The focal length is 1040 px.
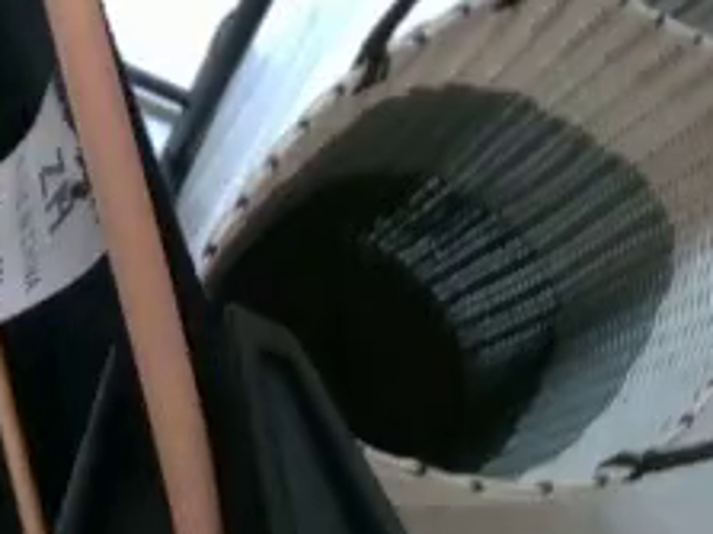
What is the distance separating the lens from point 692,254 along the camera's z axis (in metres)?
1.136

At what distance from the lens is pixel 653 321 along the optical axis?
1.151m

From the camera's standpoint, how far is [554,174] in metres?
1.221

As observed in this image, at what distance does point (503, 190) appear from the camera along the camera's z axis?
126.6 cm

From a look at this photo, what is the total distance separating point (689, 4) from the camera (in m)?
1.615
